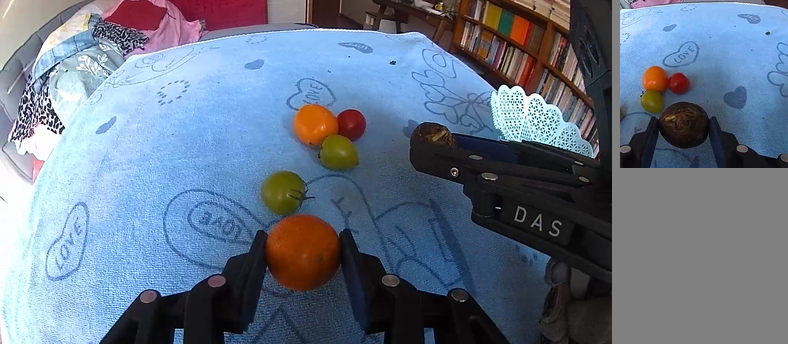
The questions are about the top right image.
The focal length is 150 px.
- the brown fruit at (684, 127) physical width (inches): 1.5
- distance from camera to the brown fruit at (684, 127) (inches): 4.2
